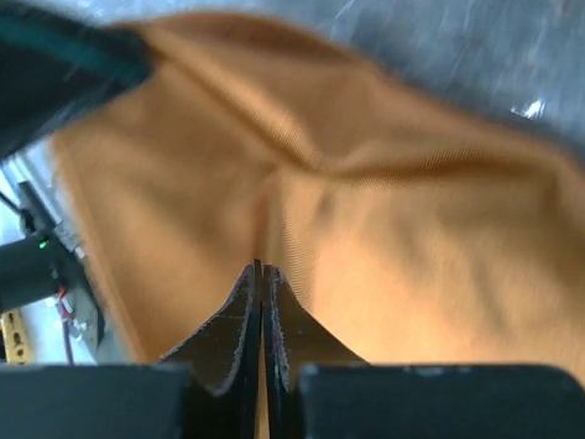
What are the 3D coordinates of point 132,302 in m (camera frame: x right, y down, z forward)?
(-0.050, 0.026, 0.149)

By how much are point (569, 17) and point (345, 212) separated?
0.256ft

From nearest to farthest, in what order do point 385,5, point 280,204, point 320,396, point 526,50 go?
point 320,396 → point 526,50 → point 385,5 → point 280,204

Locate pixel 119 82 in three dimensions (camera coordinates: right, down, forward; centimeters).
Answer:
(-4.4, -3.5, 12.0)

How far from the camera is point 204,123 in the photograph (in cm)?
14.1

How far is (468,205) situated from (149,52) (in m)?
0.092

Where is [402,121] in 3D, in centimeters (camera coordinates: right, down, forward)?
(2.8, -2.5, 12.6)

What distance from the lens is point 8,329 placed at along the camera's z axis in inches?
30.28

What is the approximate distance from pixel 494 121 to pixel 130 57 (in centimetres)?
9.2

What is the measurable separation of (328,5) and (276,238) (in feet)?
0.258

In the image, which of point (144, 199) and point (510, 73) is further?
point (144, 199)

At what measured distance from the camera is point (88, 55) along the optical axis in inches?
4.48

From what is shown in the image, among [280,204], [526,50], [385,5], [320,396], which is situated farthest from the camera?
[280,204]

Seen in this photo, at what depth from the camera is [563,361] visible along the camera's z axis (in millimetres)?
120

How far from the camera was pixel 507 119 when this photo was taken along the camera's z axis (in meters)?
0.118

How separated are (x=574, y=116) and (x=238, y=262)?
105 mm

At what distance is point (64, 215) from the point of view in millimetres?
440

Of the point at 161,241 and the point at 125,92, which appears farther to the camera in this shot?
the point at 161,241

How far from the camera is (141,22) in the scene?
125 millimetres

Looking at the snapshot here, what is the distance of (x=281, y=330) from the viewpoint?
95 mm

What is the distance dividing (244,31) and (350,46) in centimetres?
3.4

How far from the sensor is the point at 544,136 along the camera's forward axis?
0.371 ft
